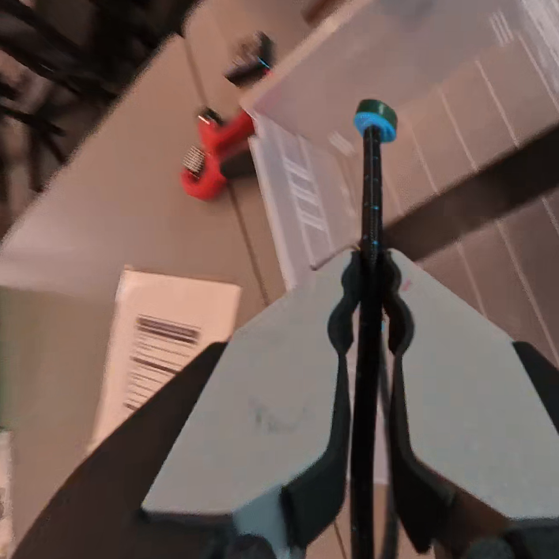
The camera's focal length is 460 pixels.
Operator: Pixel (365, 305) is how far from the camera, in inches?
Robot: 5.1 in
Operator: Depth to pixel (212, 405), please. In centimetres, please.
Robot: 8.4 cm
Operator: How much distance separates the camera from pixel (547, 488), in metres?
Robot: 0.059 m
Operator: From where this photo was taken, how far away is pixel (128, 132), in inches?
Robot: 28.1 in
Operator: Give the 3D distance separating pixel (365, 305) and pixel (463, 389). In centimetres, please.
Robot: 5.3 cm
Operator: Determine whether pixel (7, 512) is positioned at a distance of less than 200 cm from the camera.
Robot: Yes
